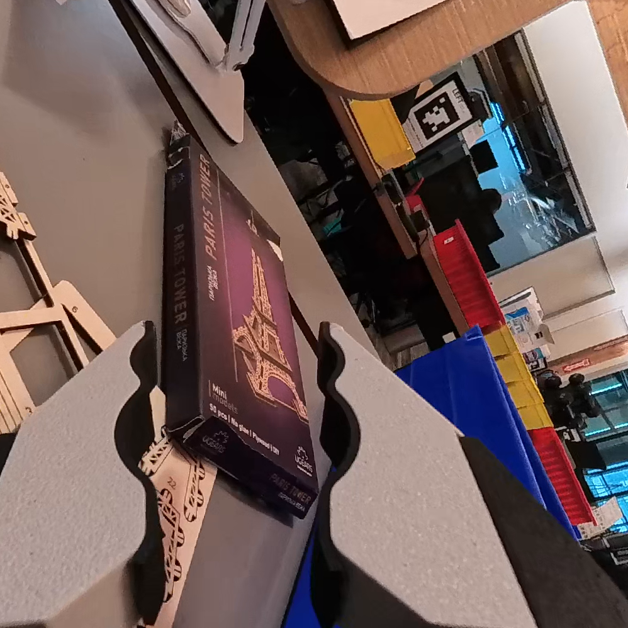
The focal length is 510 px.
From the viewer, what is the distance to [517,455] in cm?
20.9

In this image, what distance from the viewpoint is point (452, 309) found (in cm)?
162.9

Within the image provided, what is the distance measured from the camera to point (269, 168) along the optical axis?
469mm

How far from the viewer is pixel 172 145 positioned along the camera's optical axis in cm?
28.1

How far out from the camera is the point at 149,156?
261 millimetres

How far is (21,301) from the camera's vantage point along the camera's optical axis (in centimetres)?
13.9

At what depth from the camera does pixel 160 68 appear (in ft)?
1.08

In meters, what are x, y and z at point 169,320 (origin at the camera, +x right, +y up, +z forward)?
(-0.061, -0.004, 0.200)

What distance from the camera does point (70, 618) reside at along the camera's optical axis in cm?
5.5

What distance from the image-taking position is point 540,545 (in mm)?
74
